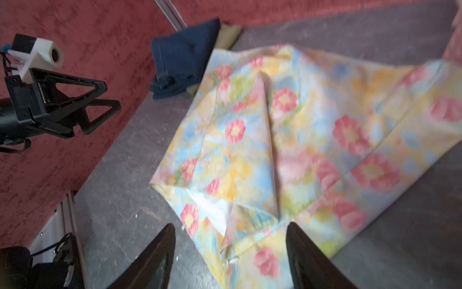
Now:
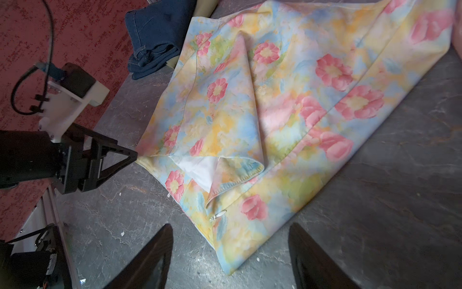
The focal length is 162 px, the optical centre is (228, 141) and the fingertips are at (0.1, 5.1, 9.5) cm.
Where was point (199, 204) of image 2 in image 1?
[213, 244]
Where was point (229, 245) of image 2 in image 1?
out of view
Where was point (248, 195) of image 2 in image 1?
[261, 246]
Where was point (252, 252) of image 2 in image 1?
out of view
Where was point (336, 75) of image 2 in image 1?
[353, 138]
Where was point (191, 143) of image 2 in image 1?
[207, 180]
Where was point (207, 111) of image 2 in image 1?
[224, 150]
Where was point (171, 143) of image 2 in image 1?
[188, 175]
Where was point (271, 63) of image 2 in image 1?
[289, 111]
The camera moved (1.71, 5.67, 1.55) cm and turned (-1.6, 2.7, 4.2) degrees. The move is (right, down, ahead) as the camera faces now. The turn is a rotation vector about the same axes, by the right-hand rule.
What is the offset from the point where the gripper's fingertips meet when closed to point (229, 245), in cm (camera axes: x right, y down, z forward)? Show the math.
Match in image 1: out of view, so can't triangulate
Estimated depth: about 18.1 cm
Right of the camera: about 0.2 cm
Down from the camera: about 10.8 cm
Offset = (right, down, depth) - fingertips = (0.2, 10.8, 18.1) - (0.1, 5.1, 9.5) = (0.1, 5.7, 8.6) cm
Is that point where the fingertips would close? no
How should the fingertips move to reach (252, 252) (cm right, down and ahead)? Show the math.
Match in image 1: out of view, so can't triangulate
Estimated depth: about 17.6 cm
Right of the camera: about 2.6 cm
Down from the camera: about 11.3 cm
Offset = (right, down, depth) - fingertips = (2.6, 11.3, 17.6) - (0.1, 5.1, 9.5) = (2.5, 6.2, 8.1) cm
Is that point where the fingertips would close? no
